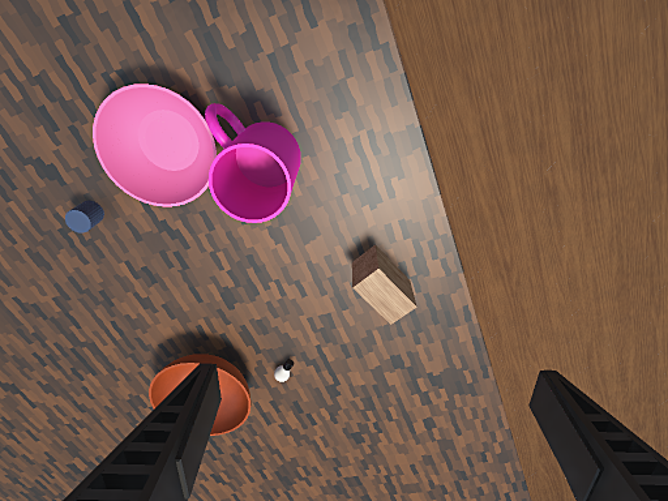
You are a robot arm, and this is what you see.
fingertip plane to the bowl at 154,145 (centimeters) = 35.4
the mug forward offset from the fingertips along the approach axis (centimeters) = 35.2
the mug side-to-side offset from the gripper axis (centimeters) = left 10.7
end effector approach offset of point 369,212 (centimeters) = 35.5
